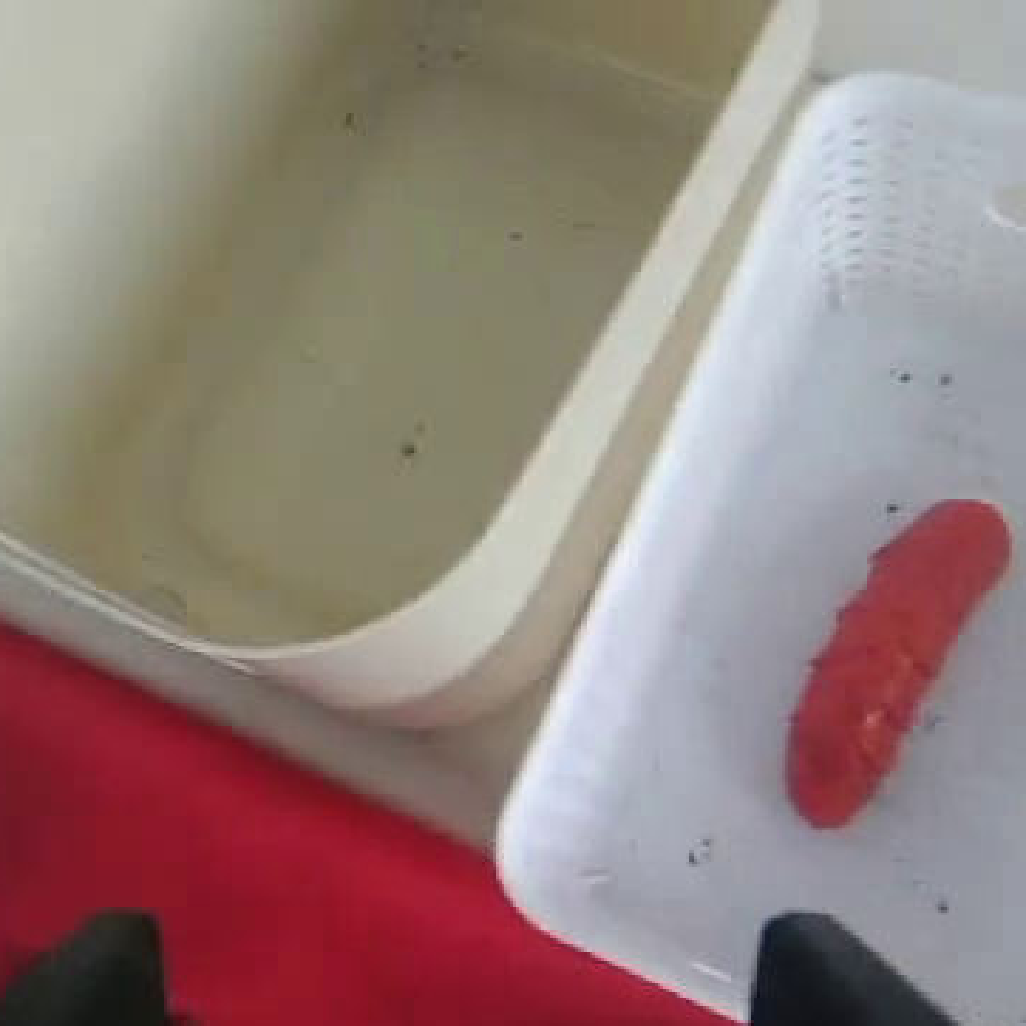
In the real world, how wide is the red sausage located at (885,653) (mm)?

27

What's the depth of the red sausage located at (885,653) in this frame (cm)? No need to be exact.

35

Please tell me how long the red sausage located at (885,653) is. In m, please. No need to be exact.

0.09

